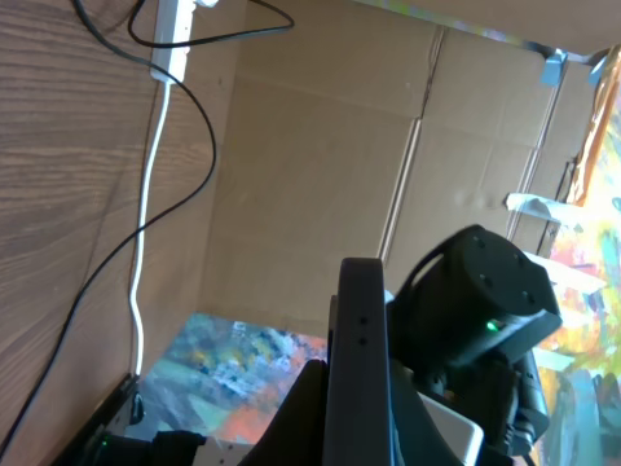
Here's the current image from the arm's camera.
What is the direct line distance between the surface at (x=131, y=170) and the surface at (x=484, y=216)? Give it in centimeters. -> 82.7 centimeters
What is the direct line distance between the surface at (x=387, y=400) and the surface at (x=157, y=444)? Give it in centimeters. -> 56.8 centimeters
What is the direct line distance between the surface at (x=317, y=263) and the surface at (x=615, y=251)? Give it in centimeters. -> 79.0 centimeters
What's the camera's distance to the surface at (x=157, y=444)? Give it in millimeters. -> 541 millimeters
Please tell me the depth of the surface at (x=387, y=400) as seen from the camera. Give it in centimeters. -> 6.8 centimeters
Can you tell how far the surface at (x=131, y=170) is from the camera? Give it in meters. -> 0.543 meters
